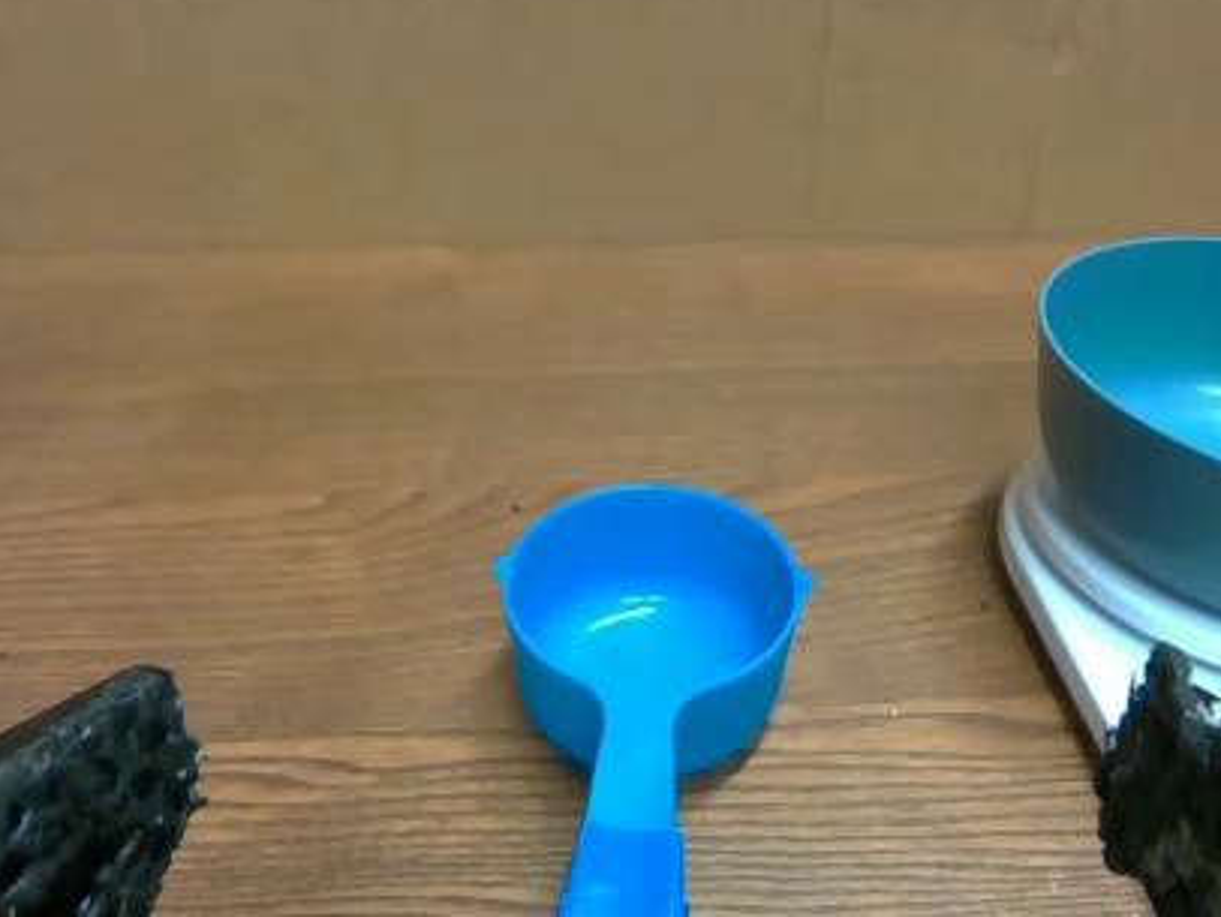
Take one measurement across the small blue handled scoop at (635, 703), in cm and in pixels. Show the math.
Physical size ~ 6.8 cm
Edges: (537, 722), (779, 677)
Size in pixels = sqrt((779 - 537)**2 + (722 - 677)**2) = 246 px
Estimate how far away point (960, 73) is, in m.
0.590
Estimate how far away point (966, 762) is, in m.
0.289
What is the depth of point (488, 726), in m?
0.296
